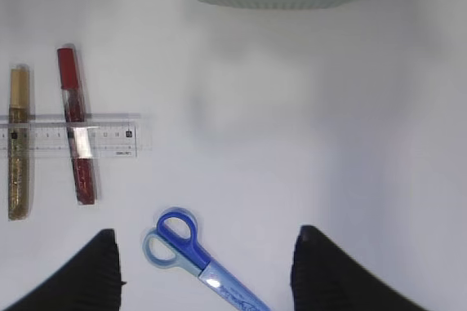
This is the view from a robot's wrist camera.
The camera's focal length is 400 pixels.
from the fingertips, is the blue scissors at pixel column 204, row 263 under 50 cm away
Yep
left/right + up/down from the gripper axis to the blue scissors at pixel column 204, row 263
Right 0.3 cm and down 14.5 cm
